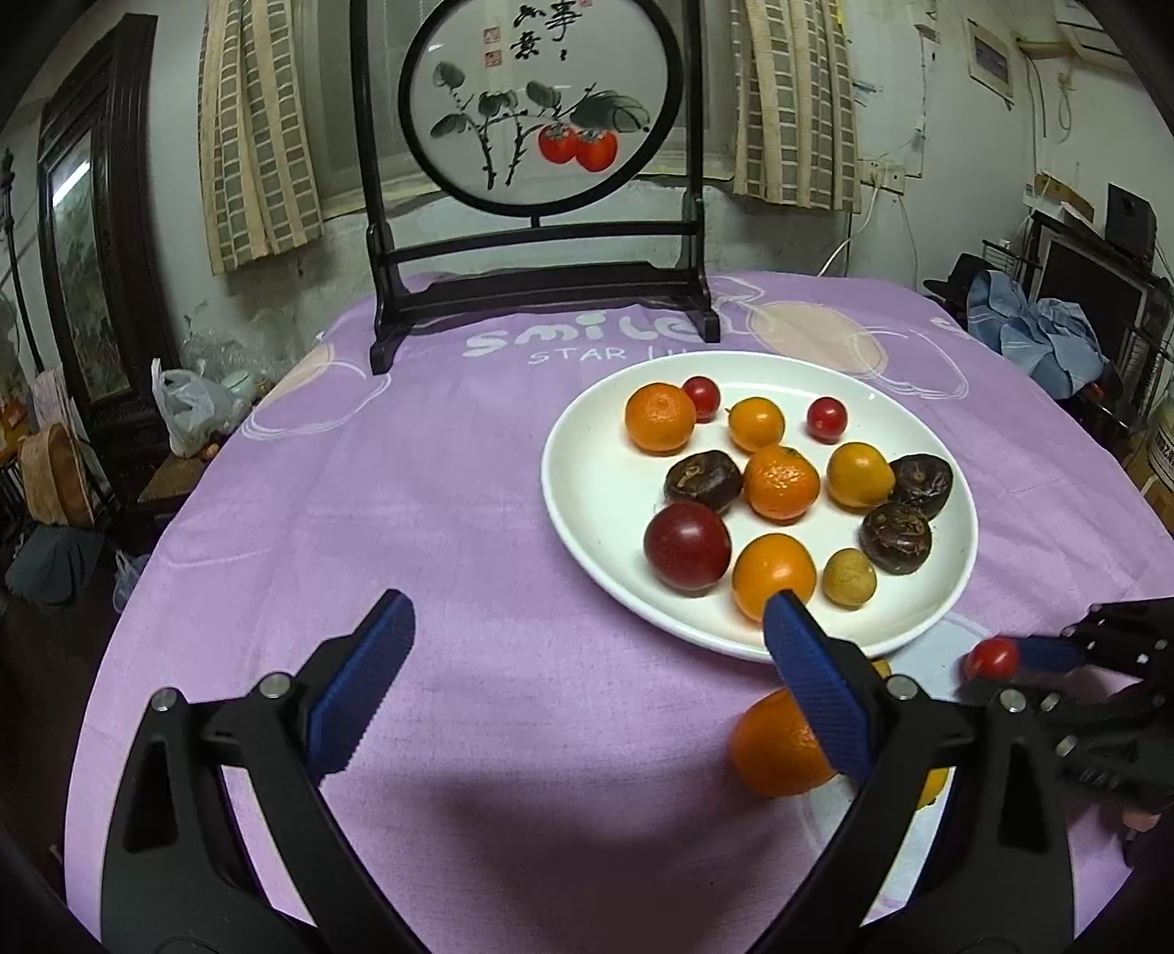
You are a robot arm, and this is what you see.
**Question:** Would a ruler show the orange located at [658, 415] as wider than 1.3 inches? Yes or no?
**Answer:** yes

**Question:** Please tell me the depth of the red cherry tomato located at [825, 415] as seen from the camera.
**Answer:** 10.6 inches

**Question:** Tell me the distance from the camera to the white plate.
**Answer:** 10.0 inches

